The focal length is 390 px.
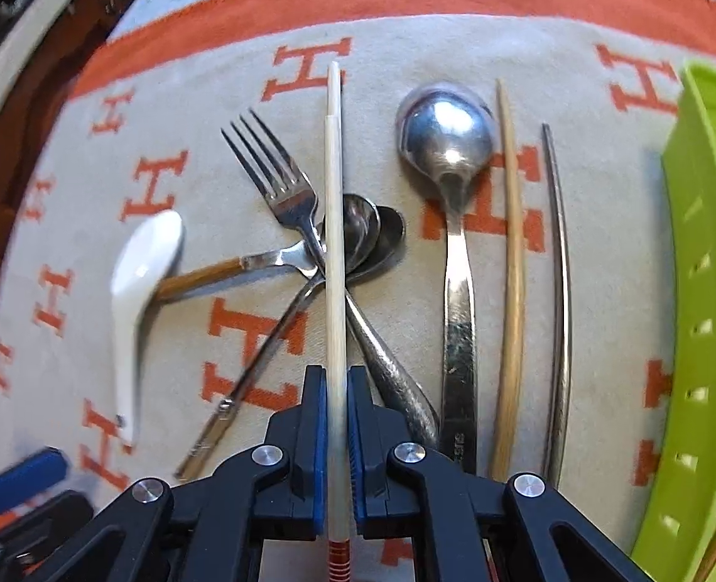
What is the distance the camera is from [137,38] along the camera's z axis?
0.257 m

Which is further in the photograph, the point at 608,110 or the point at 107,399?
the point at 107,399

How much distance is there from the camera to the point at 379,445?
0.084 metres

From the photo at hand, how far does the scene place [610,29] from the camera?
5.22 inches

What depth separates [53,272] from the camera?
20.8cm

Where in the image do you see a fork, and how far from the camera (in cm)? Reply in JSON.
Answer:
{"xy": [281, 181], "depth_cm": 16.2}

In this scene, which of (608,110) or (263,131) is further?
(263,131)

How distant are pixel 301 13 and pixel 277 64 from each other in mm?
48

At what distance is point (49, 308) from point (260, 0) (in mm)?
261

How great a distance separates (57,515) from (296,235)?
151 millimetres

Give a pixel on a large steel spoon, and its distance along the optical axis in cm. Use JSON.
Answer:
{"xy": [448, 148], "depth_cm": 13.0}

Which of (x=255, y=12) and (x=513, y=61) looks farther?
(x=255, y=12)

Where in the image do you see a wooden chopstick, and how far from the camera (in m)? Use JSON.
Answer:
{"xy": [514, 263], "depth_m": 0.124}

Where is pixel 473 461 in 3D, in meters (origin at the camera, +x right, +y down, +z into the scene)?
(0.038, 0.055, 0.114)

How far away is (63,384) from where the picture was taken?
0.181 m

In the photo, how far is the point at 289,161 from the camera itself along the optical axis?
0.522 feet

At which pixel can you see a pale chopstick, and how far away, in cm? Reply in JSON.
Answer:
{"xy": [333, 244], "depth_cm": 13.1}

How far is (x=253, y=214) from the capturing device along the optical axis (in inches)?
6.42

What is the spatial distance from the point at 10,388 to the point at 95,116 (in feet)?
0.766

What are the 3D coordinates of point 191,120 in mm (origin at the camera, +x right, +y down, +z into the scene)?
(-95, -99, 193)

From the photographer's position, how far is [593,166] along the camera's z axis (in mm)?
125

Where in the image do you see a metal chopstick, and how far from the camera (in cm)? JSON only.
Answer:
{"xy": [559, 263], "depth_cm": 12.2}
